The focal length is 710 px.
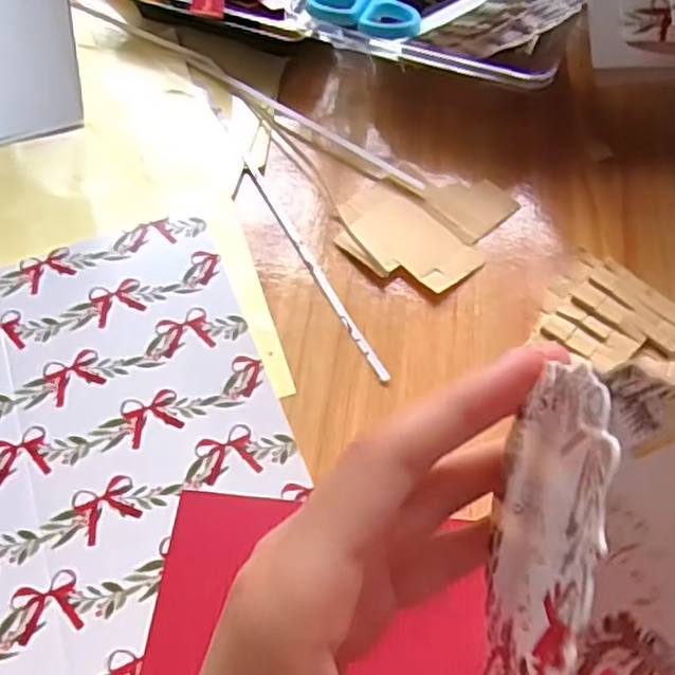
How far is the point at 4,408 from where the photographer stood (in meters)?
0.247

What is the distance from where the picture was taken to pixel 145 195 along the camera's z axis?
300 mm

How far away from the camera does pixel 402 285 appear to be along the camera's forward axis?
0.276 metres

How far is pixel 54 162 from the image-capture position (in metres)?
0.309

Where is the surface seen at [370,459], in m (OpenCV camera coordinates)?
(0.006, 0.024, 0.136)

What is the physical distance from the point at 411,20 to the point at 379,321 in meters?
0.138

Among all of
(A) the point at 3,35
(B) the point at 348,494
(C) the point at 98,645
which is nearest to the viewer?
(B) the point at 348,494

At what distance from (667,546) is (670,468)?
1.6 centimetres

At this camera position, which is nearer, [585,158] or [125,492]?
[125,492]

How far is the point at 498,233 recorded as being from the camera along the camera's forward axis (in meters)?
0.291

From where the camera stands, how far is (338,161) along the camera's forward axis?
0.314m

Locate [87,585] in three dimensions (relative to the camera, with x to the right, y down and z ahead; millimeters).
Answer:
(-76, 76, 216)

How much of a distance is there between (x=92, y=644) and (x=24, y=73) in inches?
13.01

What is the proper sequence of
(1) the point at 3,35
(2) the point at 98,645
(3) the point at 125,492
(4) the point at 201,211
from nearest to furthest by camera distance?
1. (2) the point at 98,645
2. (3) the point at 125,492
3. (4) the point at 201,211
4. (1) the point at 3,35

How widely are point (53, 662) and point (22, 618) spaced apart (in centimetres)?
1.7

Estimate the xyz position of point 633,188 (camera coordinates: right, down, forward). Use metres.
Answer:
(0.127, -0.064, 0.303)

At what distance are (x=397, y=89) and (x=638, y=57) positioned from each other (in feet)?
0.347

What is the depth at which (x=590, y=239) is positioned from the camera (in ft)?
0.952

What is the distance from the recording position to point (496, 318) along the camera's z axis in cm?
26.9

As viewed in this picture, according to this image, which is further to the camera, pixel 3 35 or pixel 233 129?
pixel 3 35

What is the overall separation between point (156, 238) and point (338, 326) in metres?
0.084

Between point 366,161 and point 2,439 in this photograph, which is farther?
point 366,161

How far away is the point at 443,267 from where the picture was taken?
0.914 ft
